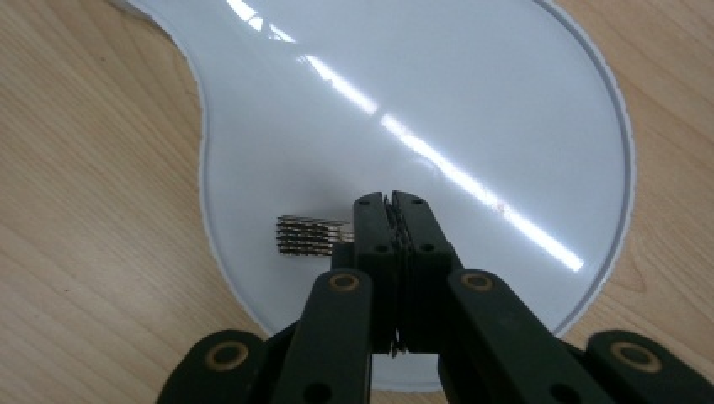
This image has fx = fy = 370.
<question>What's the depth to the pale wood-grain desk seen at 76,209?</question>
<answer>6.2 inches.</answer>
<question>Where along the depth axis is the surface at 265,238, counting from the camera?</question>
<answer>5.8 inches.</answer>
<question>What is the depth value of the surface at 448,361?</question>
<answer>2.9 inches.</answer>
<question>What's the range from the camera to the surface at 403,283?</question>
<answer>3.3 inches.</answer>
<question>Let me check the distance from the surface at 265,238 to the surface at 342,260.</question>
<answer>2.5 inches.</answer>
<question>Determine whether the surface at 342,260 is positioned farther from the camera than the surface at 282,268. True or false?</question>
<answer>False.</answer>
<question>please estimate depth for the surface at 613,64</question>
<answer>6.0 inches.</answer>
